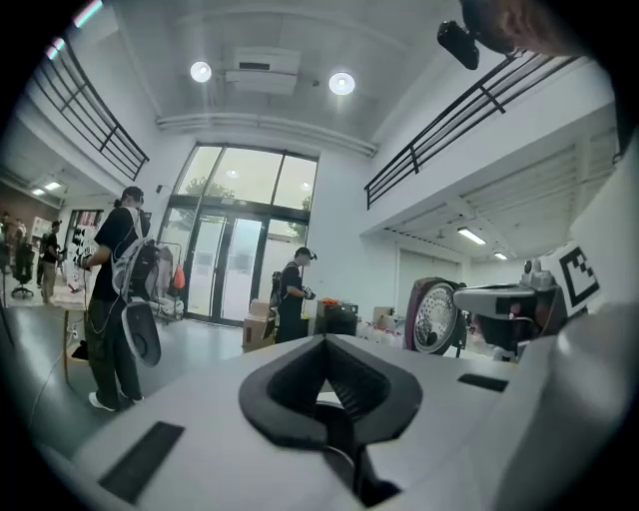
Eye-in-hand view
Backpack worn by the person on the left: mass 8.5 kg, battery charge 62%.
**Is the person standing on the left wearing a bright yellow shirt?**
No, that person is wearing a dark shirt.

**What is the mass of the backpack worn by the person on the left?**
8.5 kg

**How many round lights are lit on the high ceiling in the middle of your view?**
There are two round lights on the high ceiling.

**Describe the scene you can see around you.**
You are in a bright, high-ceilinged room with white walls, tall glass doors at the back and black railings along the upper level on both sides. Several people in dark clothes are standing around, some wearing backpacks, with boxes near the doors. A black gripper on a pale surface is in the foreground.

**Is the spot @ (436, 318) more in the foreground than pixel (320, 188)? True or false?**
true

